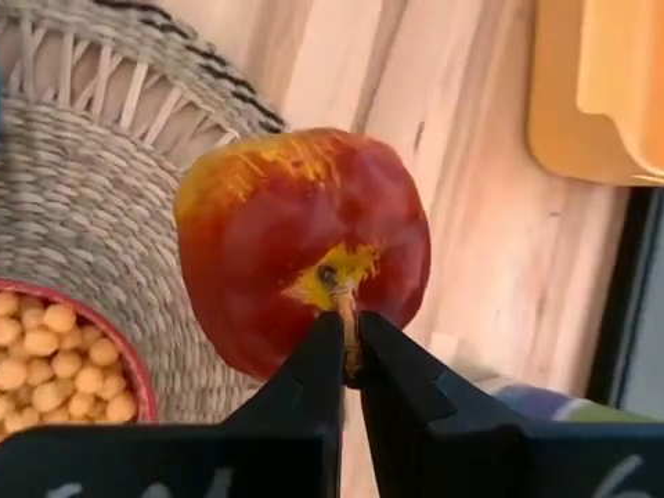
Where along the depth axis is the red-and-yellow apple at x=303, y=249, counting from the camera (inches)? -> About 4.0 inches
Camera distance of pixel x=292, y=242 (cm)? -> About 10.1 centimetres
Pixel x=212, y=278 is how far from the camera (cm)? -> About 10.7 centimetres
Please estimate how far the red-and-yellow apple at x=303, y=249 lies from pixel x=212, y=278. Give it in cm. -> About 2.4 centimetres
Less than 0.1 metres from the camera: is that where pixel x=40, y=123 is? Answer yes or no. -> No
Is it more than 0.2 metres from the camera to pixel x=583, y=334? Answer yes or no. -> Yes
